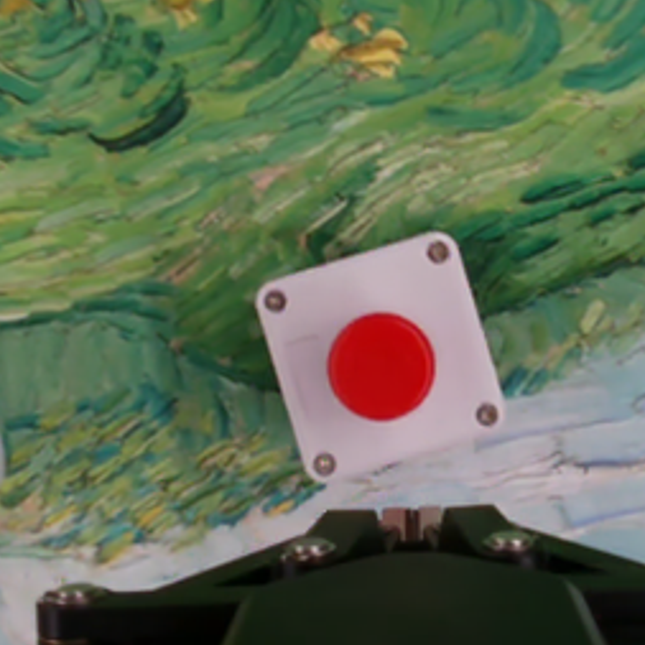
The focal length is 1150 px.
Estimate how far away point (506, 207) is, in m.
0.463
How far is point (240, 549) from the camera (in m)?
0.463
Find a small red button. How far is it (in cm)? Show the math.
Position in the image: (383, 358)
Edge pixels: (382, 314), (382, 419)
Size in the image = 419 - 314 = 105 px
Real size: about 3.4 cm
Distance from the camera = focal length * real size / size in the image = 1150 * 3.4 / 105 = 37.2 cm
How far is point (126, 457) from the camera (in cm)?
46.3
